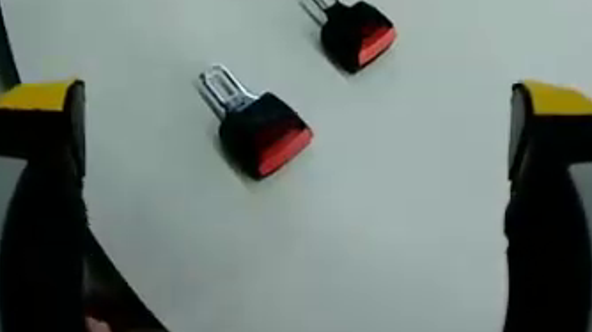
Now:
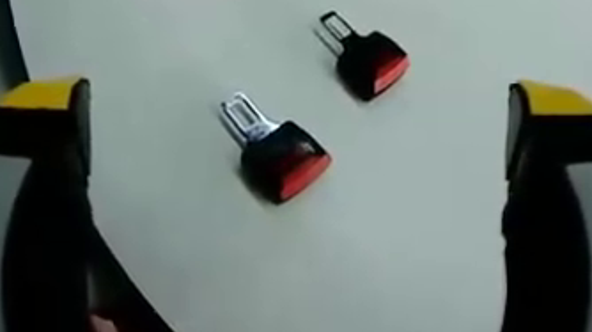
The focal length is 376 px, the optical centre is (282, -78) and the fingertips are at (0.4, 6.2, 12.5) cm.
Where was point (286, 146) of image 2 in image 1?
[265, 118]
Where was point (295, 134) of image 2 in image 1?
[274, 105]
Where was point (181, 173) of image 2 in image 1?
[160, 147]
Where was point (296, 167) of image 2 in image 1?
[276, 141]
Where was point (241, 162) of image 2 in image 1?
[220, 135]
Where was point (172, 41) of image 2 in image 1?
[155, 13]
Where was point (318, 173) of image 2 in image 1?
[299, 147]
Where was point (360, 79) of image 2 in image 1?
[345, 50]
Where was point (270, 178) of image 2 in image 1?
[249, 152]
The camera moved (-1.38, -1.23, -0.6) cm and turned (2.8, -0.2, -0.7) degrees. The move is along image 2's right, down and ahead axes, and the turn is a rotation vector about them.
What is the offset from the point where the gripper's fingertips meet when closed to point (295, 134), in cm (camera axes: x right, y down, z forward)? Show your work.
In image 1: (274, 105)
Lens distortion: too large to triangulate
Depth by eye ≈ 22.3 cm
Right of the camera ≈ 0.8 cm
Down from the camera ≈ 14.2 cm
Offset = (right, down, depth) - fingertips = (0.8, 14.2, 22.3) - (0.4, 6.2, 12.5) = (0.4, 8.0, 9.8) cm
Would closing now pinch that exact spot? no
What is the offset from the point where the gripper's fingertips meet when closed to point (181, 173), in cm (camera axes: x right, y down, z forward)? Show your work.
In image 1: (160, 147)
Lens distortion: too large to triangulate
Depth by eye ≈ 21.1 cm
Right of the camera ≈ -7.0 cm
Down from the camera ≈ 17.4 cm
Offset = (right, down, depth) - fingertips = (-7.0, 17.4, 21.1) - (0.4, 6.2, 12.5) = (-7.4, 11.2, 8.6) cm
Would closing now pinch that exact spot? no
